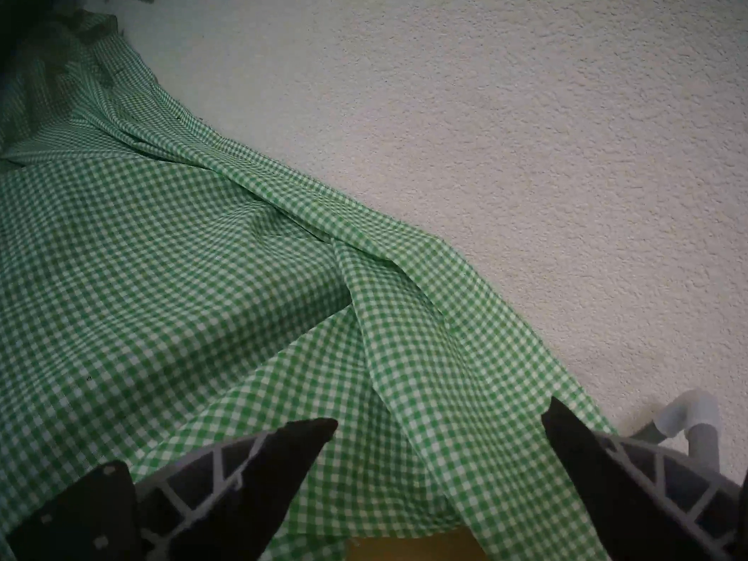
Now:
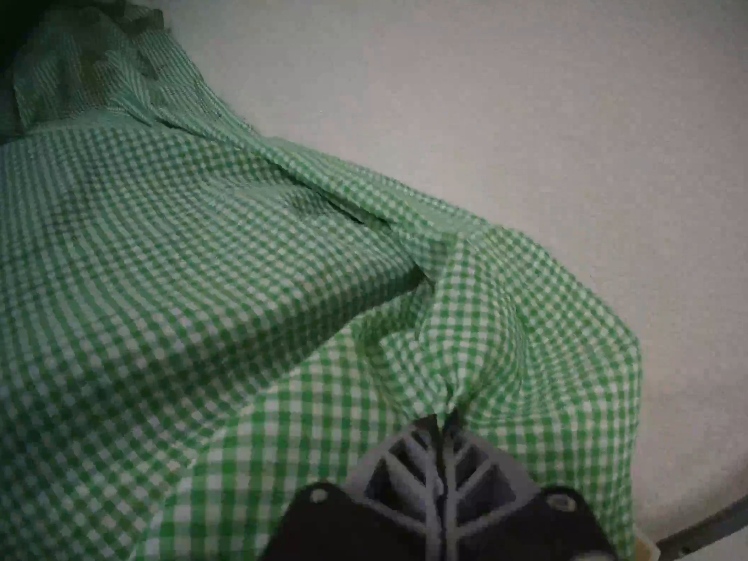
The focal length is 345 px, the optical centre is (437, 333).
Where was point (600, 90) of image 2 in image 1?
[511, 120]
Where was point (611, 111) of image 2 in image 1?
[519, 139]
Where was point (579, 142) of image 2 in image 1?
[495, 163]
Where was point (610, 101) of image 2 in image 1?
[519, 131]
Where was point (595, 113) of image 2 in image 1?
[507, 139]
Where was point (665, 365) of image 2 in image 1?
[564, 337]
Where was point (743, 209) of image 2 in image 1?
[621, 219]
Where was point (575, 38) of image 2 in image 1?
[493, 75]
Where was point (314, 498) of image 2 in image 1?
on the gripper
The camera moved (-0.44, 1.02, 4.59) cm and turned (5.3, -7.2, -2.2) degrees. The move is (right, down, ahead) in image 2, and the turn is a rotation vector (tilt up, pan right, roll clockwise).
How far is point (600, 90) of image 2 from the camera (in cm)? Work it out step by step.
In image 1: (511, 120)
Lens distortion: too large to triangulate
Estimated depth ≈ 13.7 cm
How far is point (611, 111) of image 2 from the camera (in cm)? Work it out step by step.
In image 1: (519, 139)
Lens distortion: too large to triangulate
Estimated depth ≈ 13.8 cm
